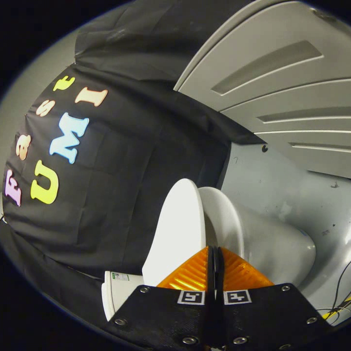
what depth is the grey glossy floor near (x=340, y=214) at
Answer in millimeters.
Relative to the camera, the grey glossy floor near (x=340, y=214) sits at a depth of 235 millimeters.
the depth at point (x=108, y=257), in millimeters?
Point (x=108, y=257) appears at a camera distance of 895 millimeters.
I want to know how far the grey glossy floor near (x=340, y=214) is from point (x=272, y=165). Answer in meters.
The vector from the grey glossy floor near (x=340, y=214) to point (x=272, y=165) has a length of 0.361 meters.
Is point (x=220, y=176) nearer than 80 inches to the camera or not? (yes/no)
yes
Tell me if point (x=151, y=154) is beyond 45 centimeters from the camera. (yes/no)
yes
